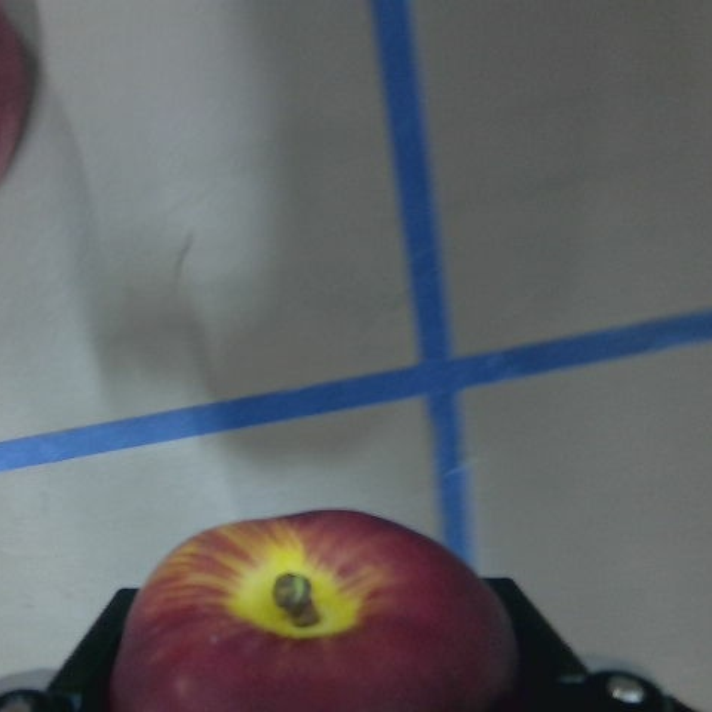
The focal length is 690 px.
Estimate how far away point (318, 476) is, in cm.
24.9
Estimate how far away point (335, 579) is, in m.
0.13
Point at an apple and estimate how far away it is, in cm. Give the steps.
Location: (327, 608)
Opposite edges: (129, 611), (505, 611)
Apparent span = 505 - 129 = 376 px
Physical span ≈ 7.1 cm
Depth = focal length * physical span / apparent span = 690 * 7.1 / 376 = 13.0 cm
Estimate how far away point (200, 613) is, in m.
0.13
